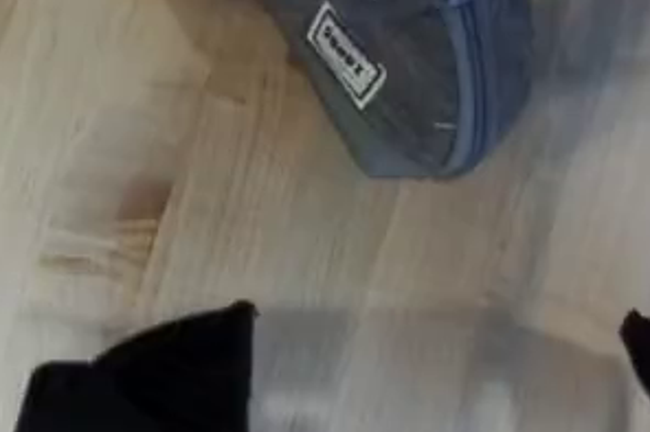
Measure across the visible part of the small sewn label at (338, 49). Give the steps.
Real size ≈ 3.8 cm
Endpoints: (313, 20), (376, 94)
Size in the image = √((376 - 313)² + (94 - 20)²) = 97 px
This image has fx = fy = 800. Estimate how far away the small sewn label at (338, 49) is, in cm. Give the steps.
Distance from the camera = focal length × real size / size in the image = 800 × 3.8 / 97 = 31.3 cm
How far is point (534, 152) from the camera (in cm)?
33.3
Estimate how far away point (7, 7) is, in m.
0.35
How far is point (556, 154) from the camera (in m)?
0.33
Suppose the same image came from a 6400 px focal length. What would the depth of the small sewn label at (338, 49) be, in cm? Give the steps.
Distance from the camera = focal length × real size / size in the image = 6400 × 3.8 / 97 = 250.7 cm
